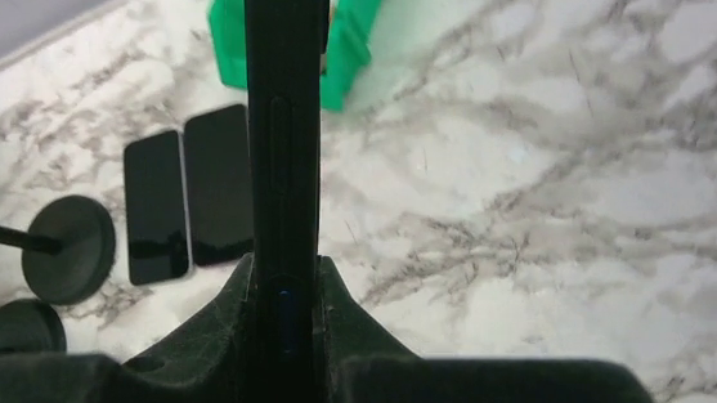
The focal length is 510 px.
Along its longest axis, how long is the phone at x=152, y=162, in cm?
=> roughly 14.3 cm
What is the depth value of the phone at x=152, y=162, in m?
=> roughly 0.490 m
